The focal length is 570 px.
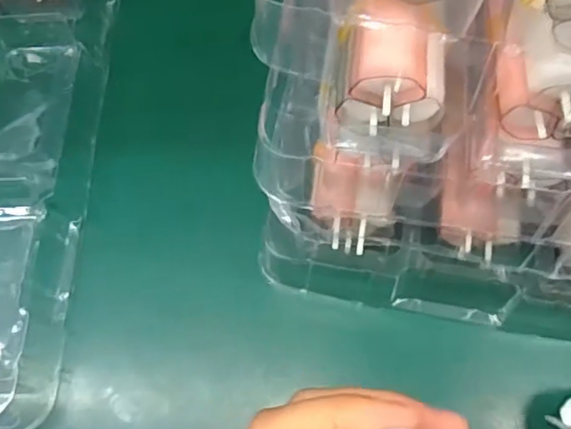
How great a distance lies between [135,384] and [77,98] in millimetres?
147

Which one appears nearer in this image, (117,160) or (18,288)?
(18,288)

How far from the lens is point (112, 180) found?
0.909 feet

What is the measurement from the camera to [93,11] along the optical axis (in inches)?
12.21

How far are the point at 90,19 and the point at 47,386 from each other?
0.194m

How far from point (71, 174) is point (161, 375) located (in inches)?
4.17

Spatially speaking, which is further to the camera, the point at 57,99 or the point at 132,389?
the point at 57,99

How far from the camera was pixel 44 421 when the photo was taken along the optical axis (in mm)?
233

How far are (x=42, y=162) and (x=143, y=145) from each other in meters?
0.050

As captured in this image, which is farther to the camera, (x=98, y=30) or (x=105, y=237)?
(x=98, y=30)

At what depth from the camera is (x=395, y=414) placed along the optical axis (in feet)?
0.553

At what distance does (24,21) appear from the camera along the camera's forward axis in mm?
313

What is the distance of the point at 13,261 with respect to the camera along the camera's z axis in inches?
10.24

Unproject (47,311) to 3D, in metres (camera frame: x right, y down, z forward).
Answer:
(-0.104, 0.041, 0.247)

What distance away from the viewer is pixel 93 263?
0.260 metres

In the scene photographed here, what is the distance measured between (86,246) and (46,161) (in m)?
0.049

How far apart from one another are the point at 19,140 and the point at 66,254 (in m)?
0.067

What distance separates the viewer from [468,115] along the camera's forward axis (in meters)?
0.209

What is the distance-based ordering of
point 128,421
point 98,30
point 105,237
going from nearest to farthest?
point 128,421, point 105,237, point 98,30

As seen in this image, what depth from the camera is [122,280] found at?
25.9 cm

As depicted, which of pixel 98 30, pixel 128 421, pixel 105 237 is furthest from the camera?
pixel 98 30

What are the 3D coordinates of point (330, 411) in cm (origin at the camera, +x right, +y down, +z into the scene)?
(1.2, 5.4, 16.5)

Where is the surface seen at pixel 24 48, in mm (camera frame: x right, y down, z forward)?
(-149, -94, 308)
